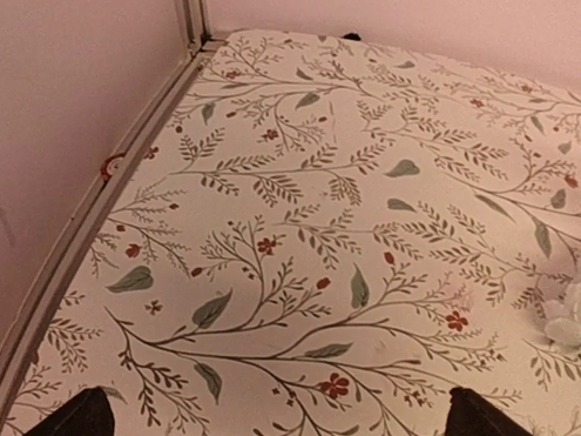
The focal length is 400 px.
Of the surface at [393, 203] and the surface at [122, 384], the camera is closer to the surface at [122, 384].
Measured in 3D, the distance from the surface at [122, 384] to the surface at [393, 203] is 22.8 centimetres.
The surface at [309, 92] lies at a distance from the surface at [335, 341] of about 24.6 centimetres.
Straight-line distance, the surface at [168, 422] to the surface at [89, 13]: 34.0 centimetres.
Between the surface at [89, 13] and the surface at [501, 67], the more distant from the lens is the surface at [501, 67].
The camera sees the surface at [168, 422] at a depth of 20.3 centimetres.
Compared with the surface at [335, 341], the surface at [309, 92] is farther from the lens by 14.6 centimetres.
